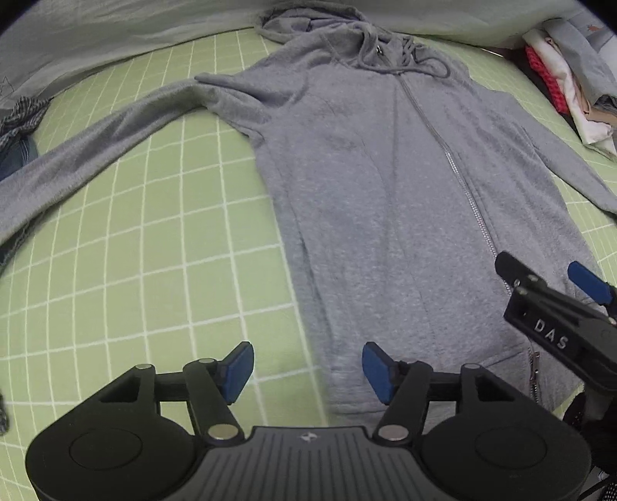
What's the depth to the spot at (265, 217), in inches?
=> About 8.7 in
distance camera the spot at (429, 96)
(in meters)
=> About 0.291 m
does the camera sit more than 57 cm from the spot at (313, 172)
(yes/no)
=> No
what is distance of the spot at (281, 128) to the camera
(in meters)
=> About 0.247 m
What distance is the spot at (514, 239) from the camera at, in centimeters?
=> About 22.8 cm
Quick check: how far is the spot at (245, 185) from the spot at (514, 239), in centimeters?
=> About 25.9 cm
